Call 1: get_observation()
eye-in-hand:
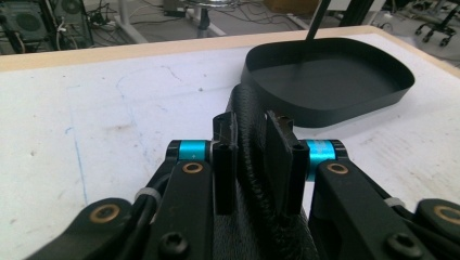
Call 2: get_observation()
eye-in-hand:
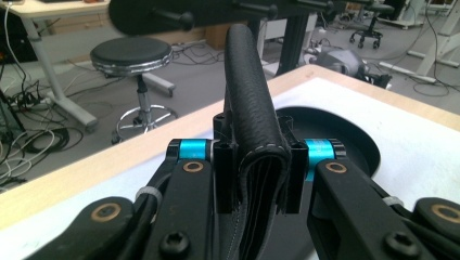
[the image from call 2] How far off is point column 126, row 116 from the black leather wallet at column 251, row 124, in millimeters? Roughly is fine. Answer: 1427 millimetres
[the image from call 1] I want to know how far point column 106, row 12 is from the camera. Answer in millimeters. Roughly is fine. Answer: 1669 millimetres
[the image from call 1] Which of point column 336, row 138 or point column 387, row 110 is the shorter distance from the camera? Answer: point column 336, row 138
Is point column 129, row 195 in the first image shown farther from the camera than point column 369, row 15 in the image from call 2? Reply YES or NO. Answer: NO
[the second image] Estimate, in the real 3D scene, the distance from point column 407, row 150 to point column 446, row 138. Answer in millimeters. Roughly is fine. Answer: 86 millimetres
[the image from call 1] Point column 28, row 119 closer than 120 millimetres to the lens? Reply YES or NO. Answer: NO
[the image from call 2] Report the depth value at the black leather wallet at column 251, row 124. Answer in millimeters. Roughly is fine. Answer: 89 millimetres
